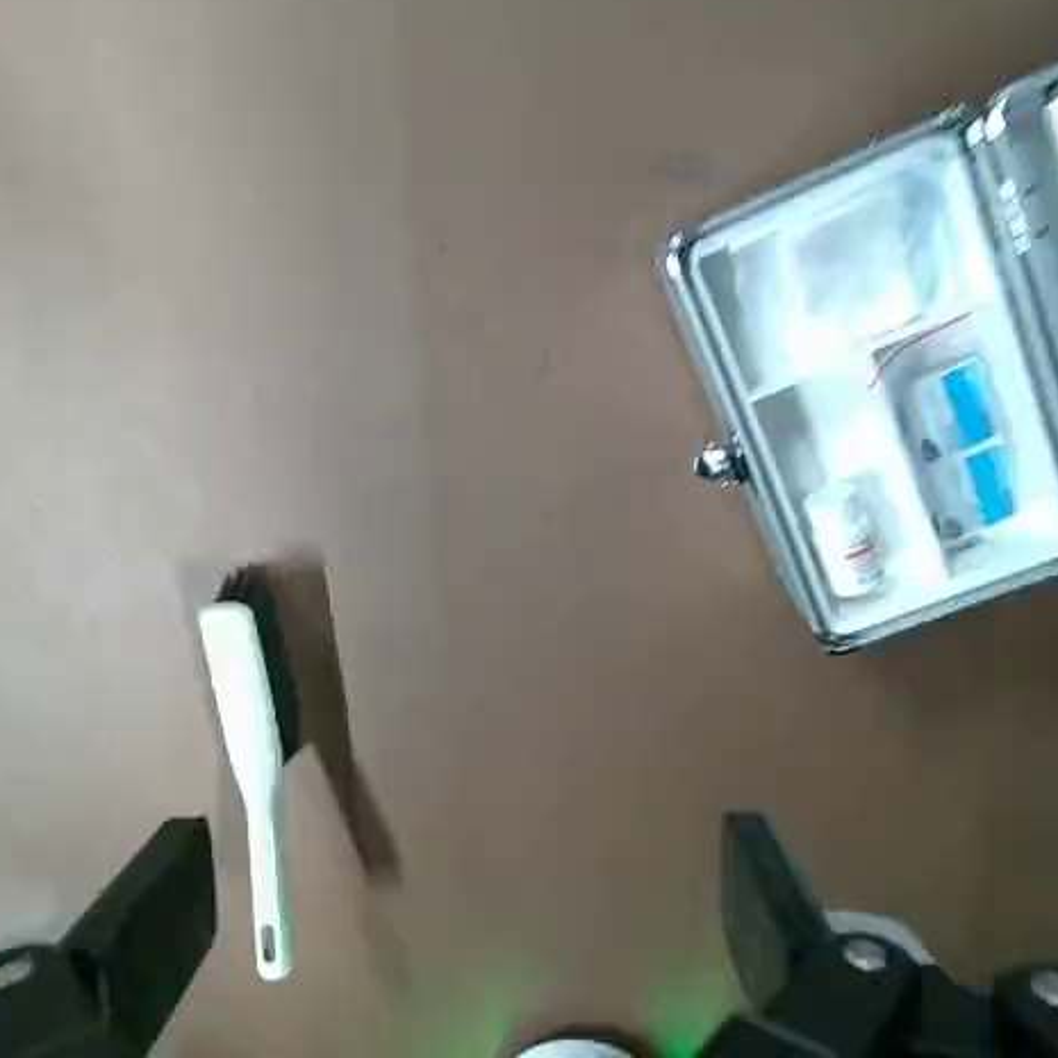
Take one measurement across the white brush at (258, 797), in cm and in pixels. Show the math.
True span ≈ 27.2 cm
Edges: (226, 602), (288, 970)
Span in the image = sqrt((288 - 226)^2 + (970 - 602)^2) = 373 px
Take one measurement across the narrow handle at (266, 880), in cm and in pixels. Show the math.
True span ≈ 11.9 cm
Edges: (260, 811), (275, 979)
Span in the image = sqrt((275 - 260)^2 + (979 - 811)^2) = 169 px
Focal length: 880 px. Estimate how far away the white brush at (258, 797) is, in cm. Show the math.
Depth = focal length * true span / span in the image = 880 * 27.2 / 373 = 64.2 cm
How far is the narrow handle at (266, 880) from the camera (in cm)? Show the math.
Depth = focal length * true span / span in the image = 880 * 11.9 / 169 = 62.0 cm
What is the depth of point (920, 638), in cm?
61.7
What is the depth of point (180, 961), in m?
0.128
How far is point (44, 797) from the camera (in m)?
0.705
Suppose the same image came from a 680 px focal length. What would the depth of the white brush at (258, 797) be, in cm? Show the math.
Depth = focal length * true span / span in the image = 680 * 27.2 / 373 = 49.6 cm
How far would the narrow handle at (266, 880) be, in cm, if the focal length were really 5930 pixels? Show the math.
Depth = focal length * true span / span in the image = 5930 * 11.9 / 169 = 417.6 cm
